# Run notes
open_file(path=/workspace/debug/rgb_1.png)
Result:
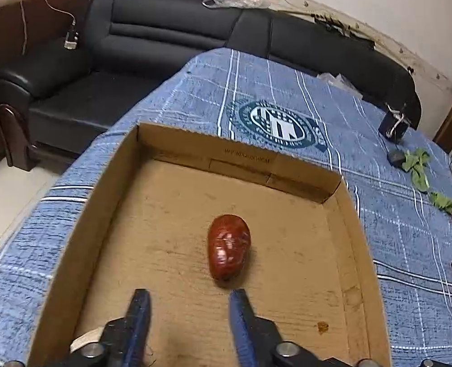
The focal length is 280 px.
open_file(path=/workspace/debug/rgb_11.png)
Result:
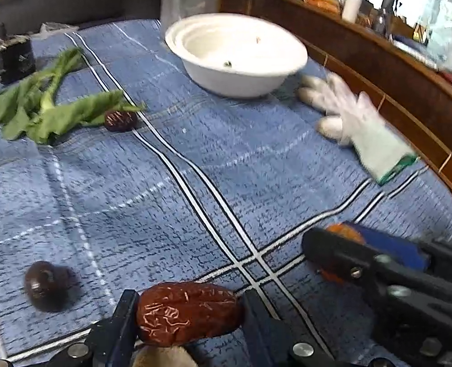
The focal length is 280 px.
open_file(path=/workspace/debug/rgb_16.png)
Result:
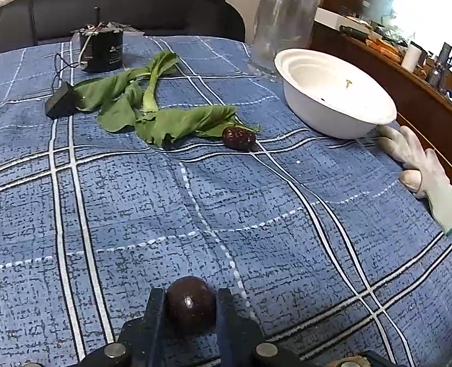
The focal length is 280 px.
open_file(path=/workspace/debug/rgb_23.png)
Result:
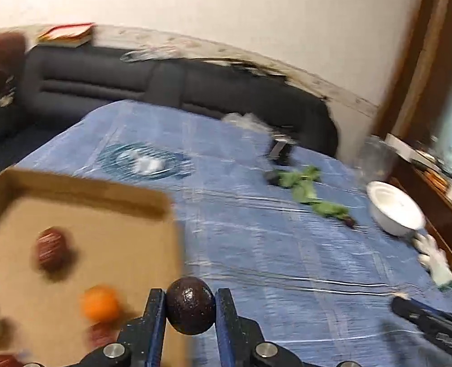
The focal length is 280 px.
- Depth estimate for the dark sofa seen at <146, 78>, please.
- 129.2 centimetres
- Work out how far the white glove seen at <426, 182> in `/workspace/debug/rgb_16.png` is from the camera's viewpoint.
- 24.2 centimetres
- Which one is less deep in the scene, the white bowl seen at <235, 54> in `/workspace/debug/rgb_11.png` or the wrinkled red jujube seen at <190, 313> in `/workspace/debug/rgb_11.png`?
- the wrinkled red jujube
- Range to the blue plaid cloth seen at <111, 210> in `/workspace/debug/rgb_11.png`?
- 15.6 centimetres
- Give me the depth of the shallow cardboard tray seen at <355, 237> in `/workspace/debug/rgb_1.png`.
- 21.9 centimetres
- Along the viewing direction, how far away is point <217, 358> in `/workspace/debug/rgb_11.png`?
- 11.1 centimetres
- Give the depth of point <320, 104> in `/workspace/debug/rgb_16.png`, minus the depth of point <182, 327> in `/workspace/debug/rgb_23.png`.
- 14.6 centimetres
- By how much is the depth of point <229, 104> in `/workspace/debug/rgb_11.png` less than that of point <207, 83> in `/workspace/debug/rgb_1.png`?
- 16.9 centimetres
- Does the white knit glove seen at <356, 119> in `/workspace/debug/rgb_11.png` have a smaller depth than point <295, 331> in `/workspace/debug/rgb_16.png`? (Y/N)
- N
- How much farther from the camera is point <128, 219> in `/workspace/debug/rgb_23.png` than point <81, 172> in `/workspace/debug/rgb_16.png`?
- 13.3 centimetres
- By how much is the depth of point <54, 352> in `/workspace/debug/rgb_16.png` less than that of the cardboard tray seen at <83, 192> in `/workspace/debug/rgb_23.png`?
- 19.6 centimetres
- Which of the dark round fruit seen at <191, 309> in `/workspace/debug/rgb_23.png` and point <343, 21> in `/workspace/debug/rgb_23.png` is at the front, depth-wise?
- the dark round fruit seen at <191, 309> in `/workspace/debug/rgb_23.png`
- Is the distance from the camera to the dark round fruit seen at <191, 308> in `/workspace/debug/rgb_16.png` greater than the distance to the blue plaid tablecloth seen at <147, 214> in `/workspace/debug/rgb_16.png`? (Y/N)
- N
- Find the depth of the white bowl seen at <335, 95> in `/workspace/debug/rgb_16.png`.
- 33.4 centimetres
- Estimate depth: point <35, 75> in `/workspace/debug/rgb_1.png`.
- 91.9 centimetres
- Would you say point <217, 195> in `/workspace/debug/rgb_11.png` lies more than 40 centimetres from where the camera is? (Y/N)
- N
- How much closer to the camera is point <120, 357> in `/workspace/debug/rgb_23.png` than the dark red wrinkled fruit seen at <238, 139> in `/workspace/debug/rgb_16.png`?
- 15.9 centimetres
